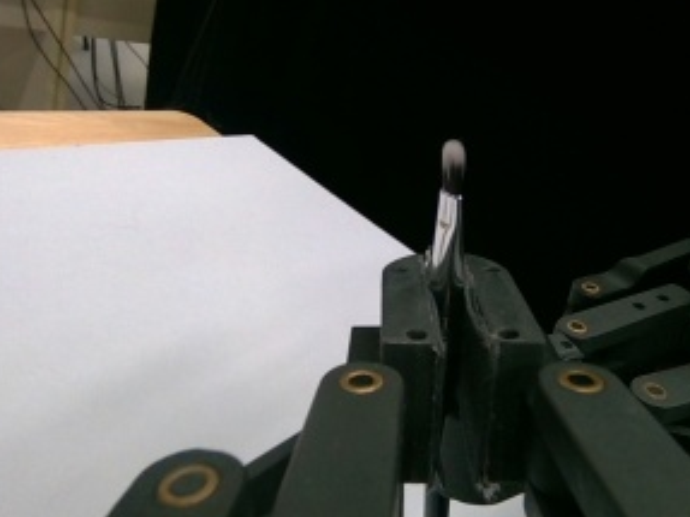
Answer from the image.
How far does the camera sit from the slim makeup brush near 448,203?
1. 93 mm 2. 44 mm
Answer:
1.
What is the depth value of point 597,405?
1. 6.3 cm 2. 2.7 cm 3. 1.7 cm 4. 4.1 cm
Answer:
1.
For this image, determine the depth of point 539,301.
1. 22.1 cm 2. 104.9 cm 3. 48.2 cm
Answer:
2.
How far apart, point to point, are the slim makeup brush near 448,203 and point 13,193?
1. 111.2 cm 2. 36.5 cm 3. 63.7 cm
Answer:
2.
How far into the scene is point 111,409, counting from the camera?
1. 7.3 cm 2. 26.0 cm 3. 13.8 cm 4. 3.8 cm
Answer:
2.
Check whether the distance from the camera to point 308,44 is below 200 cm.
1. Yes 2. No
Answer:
1.
